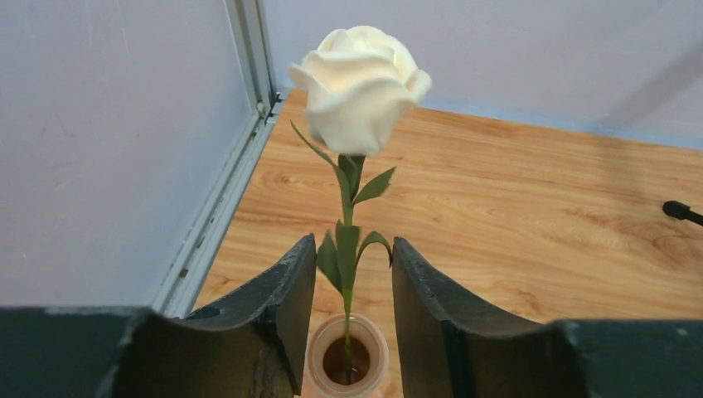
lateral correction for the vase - left
